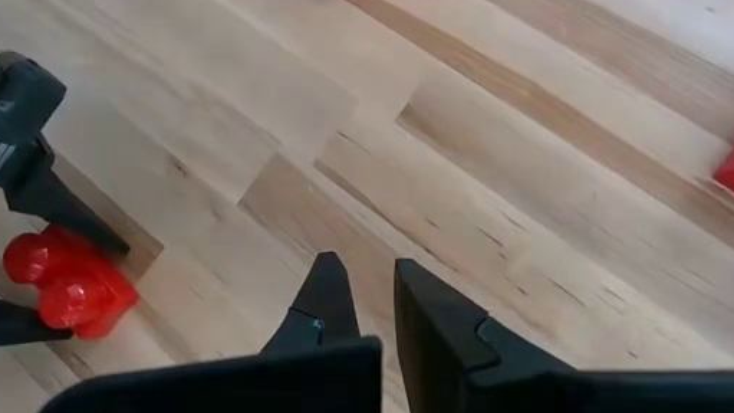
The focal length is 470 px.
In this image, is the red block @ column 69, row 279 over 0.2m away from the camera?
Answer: yep
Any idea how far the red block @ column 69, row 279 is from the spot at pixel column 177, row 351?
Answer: 6.7cm
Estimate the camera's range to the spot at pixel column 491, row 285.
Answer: 24.1cm
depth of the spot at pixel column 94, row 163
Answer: 28.0cm
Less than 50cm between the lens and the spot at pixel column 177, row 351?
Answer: yep
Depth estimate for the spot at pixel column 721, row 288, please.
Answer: 22.8cm
